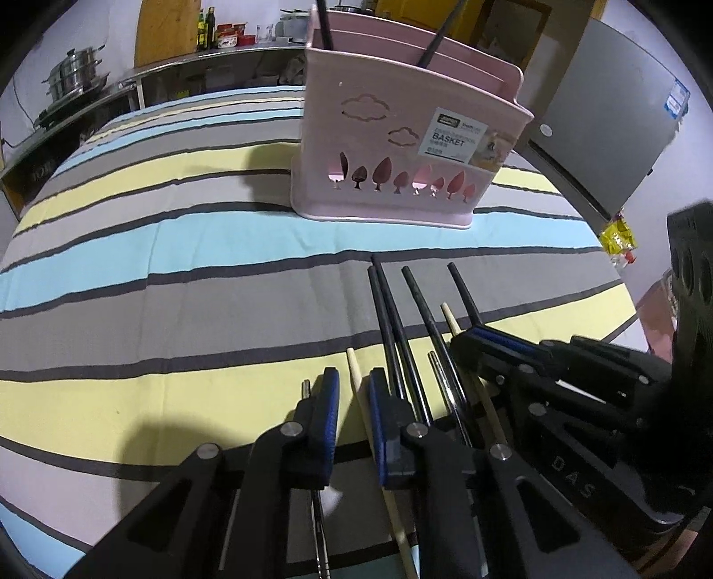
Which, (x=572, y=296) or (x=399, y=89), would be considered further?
(x=572, y=296)

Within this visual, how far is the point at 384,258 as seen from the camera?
164mm

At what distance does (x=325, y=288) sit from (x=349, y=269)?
0.02 meters

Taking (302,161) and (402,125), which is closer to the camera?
(402,125)

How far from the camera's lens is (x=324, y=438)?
7.5 centimetres

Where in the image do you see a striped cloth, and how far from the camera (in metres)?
(178, 267), 0.133 metres

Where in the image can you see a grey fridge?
(614, 133)

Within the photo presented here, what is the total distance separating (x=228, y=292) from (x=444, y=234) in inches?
5.96

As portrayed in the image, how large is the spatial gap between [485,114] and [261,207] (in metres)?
0.15

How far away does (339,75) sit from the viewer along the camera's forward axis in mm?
96

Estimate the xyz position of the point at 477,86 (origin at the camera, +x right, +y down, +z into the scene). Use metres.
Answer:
(0.088, -0.156, 0.132)

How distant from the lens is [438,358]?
0.14 m

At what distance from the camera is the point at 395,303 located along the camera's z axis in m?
0.15

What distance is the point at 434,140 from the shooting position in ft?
0.44

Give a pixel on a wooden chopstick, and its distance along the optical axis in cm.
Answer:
[356,379], 12.4 cm

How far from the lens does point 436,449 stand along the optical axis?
6.7cm

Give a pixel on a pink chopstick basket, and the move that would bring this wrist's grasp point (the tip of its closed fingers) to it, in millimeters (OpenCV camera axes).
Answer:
[401,147], offset (28, -126, 7)

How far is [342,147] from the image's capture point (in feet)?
0.44

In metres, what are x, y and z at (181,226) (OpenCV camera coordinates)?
(-0.111, -0.052, 0.148)

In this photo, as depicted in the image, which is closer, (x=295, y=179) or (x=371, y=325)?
(x=371, y=325)

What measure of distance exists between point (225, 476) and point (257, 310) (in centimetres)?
8.5
